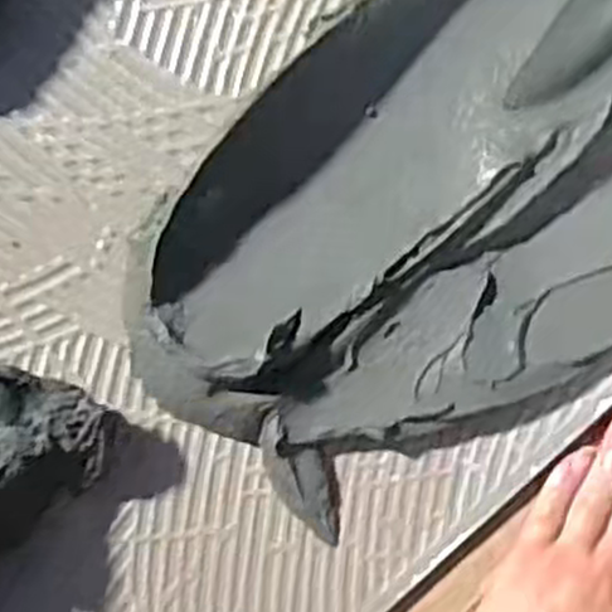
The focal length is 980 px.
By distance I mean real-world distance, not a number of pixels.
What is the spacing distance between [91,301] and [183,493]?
0.101 m

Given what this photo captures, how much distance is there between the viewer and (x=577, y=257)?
0.481 m

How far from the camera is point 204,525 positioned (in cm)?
46.4

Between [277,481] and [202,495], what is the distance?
37 mm

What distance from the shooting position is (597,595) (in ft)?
1.419

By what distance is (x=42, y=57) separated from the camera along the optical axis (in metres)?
0.470

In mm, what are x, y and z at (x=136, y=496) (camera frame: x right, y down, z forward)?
(-82, 92, 464)

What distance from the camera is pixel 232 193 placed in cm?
45.8

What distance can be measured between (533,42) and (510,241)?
88mm

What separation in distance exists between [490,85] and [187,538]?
0.254 meters

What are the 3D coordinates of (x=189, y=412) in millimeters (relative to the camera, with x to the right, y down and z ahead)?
(-55, 51, 458)

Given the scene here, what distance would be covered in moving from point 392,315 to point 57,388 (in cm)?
16.1

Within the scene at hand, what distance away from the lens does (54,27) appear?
1.536ft

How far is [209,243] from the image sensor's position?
0.459 metres

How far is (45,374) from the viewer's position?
459 millimetres

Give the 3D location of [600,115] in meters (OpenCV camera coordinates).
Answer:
(0.131, -0.082, 0.464)

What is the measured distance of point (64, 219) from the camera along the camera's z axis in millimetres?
466

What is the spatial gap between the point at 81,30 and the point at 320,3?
11.0cm
